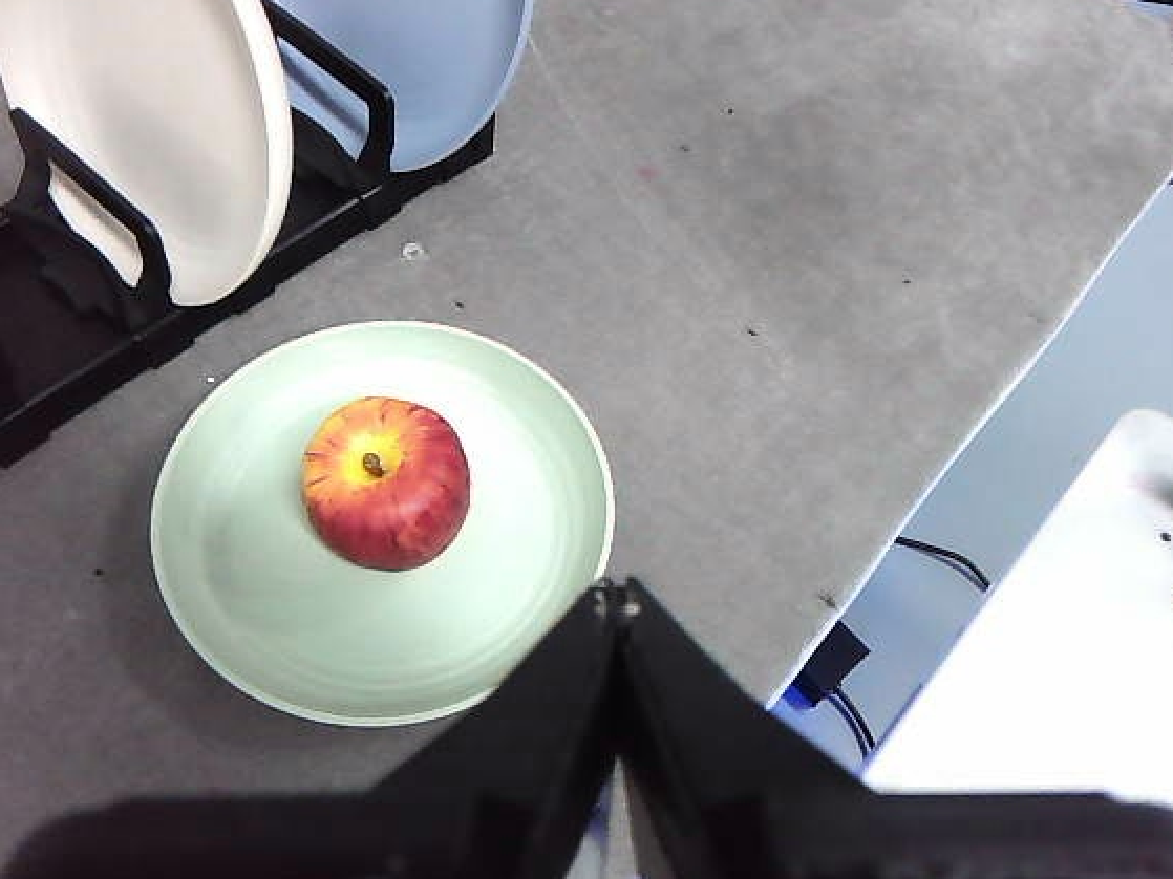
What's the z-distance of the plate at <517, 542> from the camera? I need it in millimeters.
Its depth is about 443 mm.

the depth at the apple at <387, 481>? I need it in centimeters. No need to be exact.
The depth is 39 cm.

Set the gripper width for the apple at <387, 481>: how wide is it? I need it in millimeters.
Approximately 67 mm.

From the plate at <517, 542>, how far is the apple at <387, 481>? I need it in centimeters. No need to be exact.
That's roughly 8 cm.

